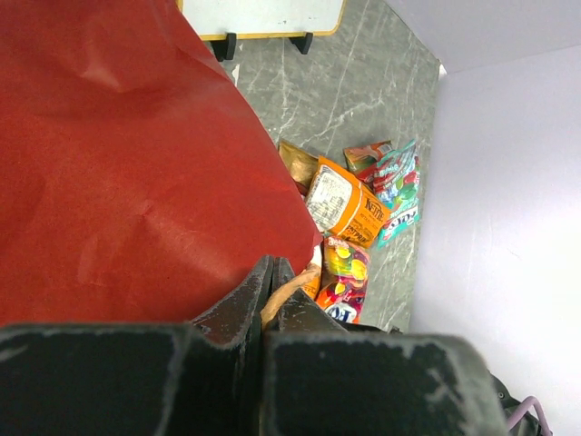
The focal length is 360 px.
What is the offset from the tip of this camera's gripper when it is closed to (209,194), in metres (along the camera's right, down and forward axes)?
(-0.051, -0.035, 0.071)

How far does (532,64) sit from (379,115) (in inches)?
16.07

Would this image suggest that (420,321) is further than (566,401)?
Yes

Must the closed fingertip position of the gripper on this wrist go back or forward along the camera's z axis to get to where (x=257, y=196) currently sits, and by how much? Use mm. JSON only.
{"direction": "forward", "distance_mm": 88}

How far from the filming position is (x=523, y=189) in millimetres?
786

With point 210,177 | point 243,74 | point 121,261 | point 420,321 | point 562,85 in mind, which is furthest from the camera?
point 420,321

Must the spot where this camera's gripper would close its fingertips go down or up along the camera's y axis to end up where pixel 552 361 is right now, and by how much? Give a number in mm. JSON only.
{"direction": "down", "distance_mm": 267}

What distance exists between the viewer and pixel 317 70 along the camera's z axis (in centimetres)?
58.8

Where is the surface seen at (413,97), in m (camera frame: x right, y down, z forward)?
(0.288, -0.286, 0.823)

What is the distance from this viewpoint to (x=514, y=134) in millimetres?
813

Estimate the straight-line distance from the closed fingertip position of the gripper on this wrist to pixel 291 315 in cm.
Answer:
6.2

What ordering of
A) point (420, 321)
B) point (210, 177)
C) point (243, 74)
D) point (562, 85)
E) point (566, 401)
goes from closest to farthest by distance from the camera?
point (210, 177) → point (243, 74) → point (566, 401) → point (562, 85) → point (420, 321)

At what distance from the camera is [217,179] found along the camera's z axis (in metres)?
0.23

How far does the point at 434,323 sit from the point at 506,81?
2.019ft

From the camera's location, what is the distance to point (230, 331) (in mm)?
76

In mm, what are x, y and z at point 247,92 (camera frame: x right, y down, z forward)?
(-59, -178, 492)

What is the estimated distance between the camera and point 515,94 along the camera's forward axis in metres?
0.82

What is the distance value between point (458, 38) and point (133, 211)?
87.1cm

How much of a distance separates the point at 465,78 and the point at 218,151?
897 millimetres

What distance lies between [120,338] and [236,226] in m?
0.18

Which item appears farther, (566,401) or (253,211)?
(566,401)

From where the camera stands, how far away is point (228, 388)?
0.05 m

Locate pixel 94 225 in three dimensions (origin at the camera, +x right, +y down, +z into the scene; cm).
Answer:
(-10.5, 0.3, 18.9)

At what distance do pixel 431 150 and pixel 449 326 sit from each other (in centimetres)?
45.7

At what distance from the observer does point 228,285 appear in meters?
0.19

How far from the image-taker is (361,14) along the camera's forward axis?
0.66 meters
